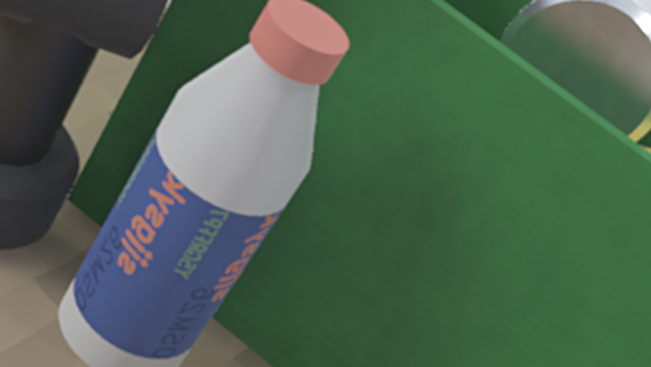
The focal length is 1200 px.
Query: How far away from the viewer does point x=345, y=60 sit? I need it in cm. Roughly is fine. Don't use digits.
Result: forty-three centimetres
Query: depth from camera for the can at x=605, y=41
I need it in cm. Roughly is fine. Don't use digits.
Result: forty-five centimetres
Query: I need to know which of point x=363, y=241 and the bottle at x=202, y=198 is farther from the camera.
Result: point x=363, y=241
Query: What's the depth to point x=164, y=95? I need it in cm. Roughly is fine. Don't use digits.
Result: forty-seven centimetres
